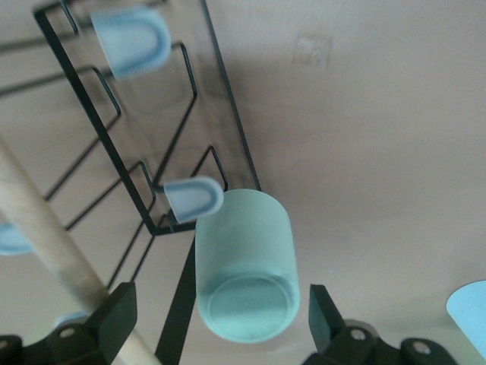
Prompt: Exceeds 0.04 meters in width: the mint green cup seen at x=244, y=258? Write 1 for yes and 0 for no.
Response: 1

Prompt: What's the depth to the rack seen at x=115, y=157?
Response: 0.287 meters.

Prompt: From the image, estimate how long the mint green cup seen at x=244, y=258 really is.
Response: About 0.100 meters.

